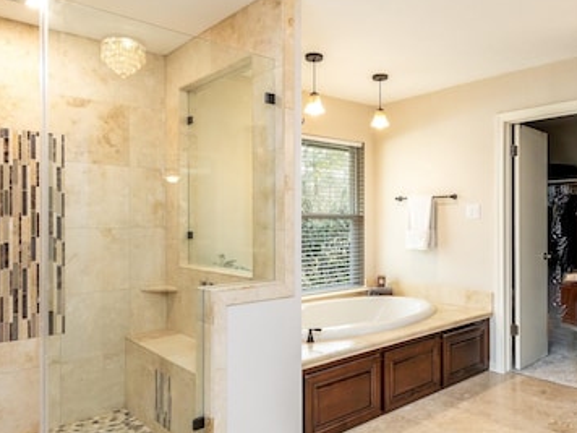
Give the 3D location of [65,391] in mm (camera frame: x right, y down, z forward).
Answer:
(-1001, 796, 2203)

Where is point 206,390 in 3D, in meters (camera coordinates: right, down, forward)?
(-0.39, 0.84, 2.30)

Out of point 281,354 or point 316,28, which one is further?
point 316,28

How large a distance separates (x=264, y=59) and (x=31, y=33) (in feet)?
5.27

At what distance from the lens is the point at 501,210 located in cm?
389

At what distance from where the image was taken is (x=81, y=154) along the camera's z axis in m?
2.29

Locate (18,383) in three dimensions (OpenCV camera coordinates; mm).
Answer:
(-1637, 1025, 2998)

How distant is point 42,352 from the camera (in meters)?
2.08

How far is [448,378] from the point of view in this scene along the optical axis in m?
3.59

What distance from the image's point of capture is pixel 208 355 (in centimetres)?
229

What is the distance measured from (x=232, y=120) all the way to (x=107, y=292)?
1.14 meters

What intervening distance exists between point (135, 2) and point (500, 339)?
3.74 m

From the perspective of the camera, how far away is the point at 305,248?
449 centimetres

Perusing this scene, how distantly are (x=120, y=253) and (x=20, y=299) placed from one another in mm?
1041

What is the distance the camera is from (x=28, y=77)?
3079mm

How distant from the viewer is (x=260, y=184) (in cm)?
261

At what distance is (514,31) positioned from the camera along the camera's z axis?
9.93ft

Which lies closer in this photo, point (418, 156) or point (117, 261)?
point (117, 261)

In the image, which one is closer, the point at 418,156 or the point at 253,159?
the point at 253,159

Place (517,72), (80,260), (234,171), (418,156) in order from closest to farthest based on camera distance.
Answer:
(80,260) < (234,171) < (517,72) < (418,156)

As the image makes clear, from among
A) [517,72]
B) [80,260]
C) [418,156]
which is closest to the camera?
[80,260]

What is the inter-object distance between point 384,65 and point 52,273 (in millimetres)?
2830

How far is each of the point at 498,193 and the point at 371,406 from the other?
2119mm
